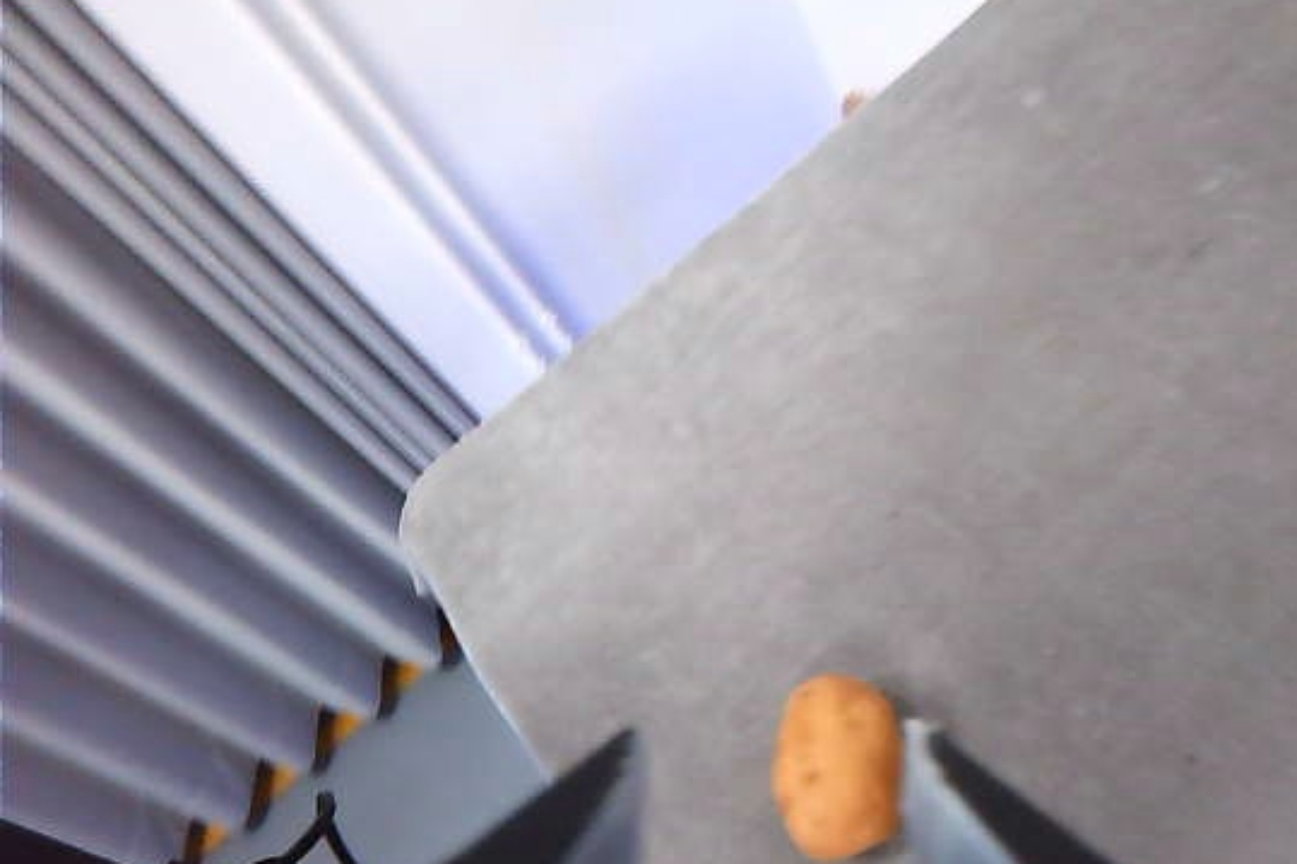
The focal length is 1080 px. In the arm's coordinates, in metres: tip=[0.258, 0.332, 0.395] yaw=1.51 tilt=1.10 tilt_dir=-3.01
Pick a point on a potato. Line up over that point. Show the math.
Potato: at (841, 766)
Spot straight below the gripper: below the picture
Error right in the picture ≈ -0.091 m
Error up in the picture ≈ 0.175 m
Picture right, in the arm's axes = (cos(yaw), sin(yaw)) = (cos(1.51), sin(1.51)) = (0.061, 0.998)
Picture up, in the arm's axes = (-sin(yaw), cos(yaw)) = (-0.998, 0.061)
Move = error right × picture right + error up × picture up = -0.091 × (0.061, 0.998) + 0.175 × (-0.998, 0.061) = (-0.180, -0.080) m
Target = tip + move = (0.258, 0.332) + (-0.180, -0.080) = (0.078, 0.252) m
Distance to move = √((-0.180)² + (-0.080)²) = 0.197 m
Lined up to begin with (within 0.02 m)? 0.197 ≥ 0.02, so no
